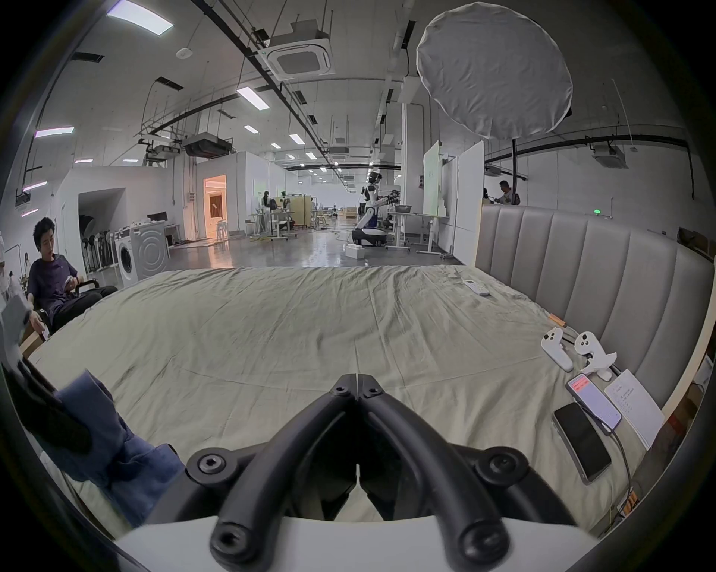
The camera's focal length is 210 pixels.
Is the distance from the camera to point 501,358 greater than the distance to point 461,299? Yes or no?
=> no
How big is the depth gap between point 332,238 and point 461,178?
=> roughly 2.58 m
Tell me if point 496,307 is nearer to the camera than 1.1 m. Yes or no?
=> yes
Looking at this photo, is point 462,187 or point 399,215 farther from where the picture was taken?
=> point 399,215
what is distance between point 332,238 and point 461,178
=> roughly 3.48 m
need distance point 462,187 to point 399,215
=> roughly 1.56 m
